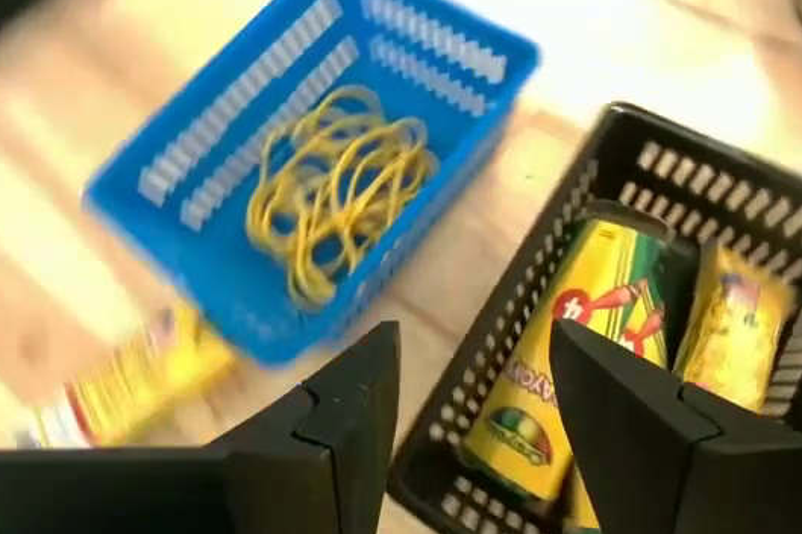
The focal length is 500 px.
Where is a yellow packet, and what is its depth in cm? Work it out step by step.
Pixel: (173, 358)
Endpoints: (101, 364), (147, 424)
Size in pixels = sqrt((147 - 101)**2 + (424 - 364)**2) = 76 px
Actual size ~ 3.2 cm
Depth = focal length * actual size / size in pixels = 500 * 3.2 / 76 = 21.1 cm
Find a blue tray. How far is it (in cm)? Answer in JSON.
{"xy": [402, 44], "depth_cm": 23.5}
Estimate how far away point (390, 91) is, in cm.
25.1
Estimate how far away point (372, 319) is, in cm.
21.8
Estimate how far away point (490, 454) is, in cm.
17.1
